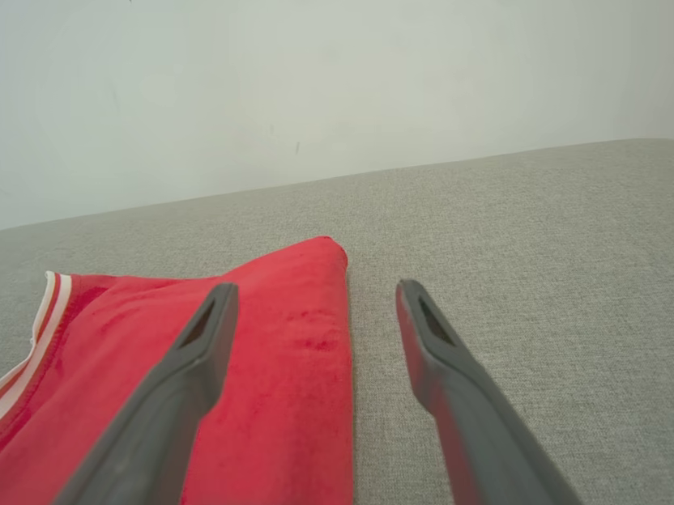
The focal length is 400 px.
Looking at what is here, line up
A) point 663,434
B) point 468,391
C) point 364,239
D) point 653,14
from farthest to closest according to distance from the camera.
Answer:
point 653,14 → point 364,239 → point 663,434 → point 468,391

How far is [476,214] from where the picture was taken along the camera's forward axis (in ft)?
1.08

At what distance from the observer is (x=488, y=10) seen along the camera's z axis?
533 millimetres

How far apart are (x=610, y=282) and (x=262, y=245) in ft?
0.83

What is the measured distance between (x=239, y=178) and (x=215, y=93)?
13.4 cm

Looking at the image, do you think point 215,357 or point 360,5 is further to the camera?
point 360,5

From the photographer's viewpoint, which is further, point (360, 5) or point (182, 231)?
point (360, 5)

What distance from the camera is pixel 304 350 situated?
195mm

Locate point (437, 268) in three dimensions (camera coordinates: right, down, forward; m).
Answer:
(0.069, 0.011, 0.275)

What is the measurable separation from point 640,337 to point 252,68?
1.878 ft

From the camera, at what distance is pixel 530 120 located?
59.5cm

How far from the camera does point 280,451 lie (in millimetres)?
165

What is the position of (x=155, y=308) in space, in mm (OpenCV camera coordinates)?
(-105, 32, 226)

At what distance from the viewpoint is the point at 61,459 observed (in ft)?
0.57

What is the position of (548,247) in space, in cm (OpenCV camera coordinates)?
(14.7, -0.4, 27.7)

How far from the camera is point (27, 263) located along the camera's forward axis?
0.40 metres

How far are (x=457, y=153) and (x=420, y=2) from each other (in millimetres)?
209

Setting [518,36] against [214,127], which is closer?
[518,36]

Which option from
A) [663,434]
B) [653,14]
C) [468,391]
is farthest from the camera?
[653,14]

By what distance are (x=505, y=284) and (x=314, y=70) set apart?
461 mm

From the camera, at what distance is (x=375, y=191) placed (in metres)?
0.41

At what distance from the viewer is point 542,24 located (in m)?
0.54

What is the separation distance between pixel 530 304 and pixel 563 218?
10.8 centimetres
